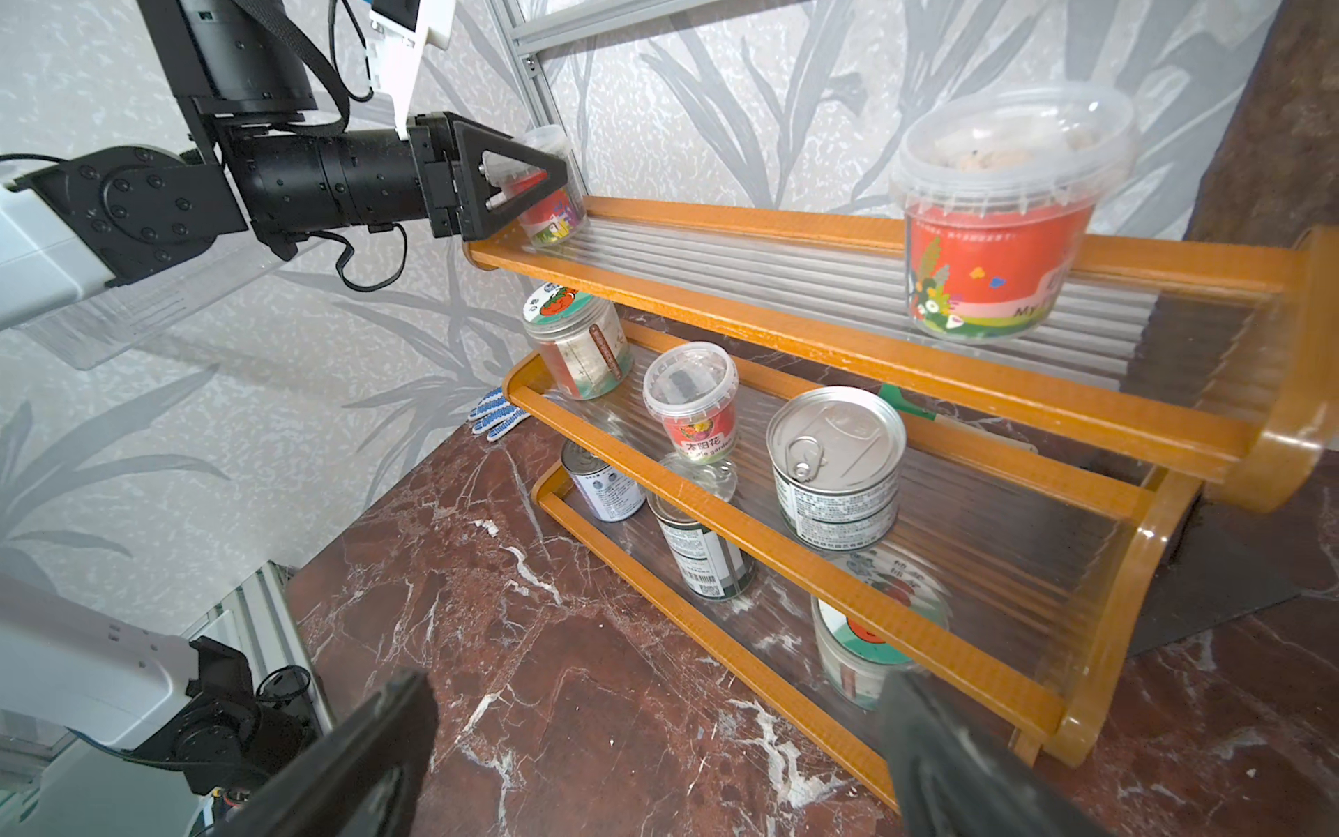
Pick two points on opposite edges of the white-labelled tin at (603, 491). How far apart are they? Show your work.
True span ≈ 9.6 cm
Endpoints: (563, 465), (634, 512)
Span in the image = sqrt((634 - 563)^2 + (512 - 465)^2) = 85 px
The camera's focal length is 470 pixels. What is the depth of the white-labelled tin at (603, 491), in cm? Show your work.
Distance = focal length * true span / span in the image = 470 * 9.6 / 85 = 53.1 cm
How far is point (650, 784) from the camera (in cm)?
37.5
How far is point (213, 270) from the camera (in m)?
0.567
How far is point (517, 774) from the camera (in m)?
0.409
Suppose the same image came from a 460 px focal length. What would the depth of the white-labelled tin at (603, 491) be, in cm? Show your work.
Distance = focal length * true span / span in the image = 460 * 9.6 / 85 = 52.0 cm
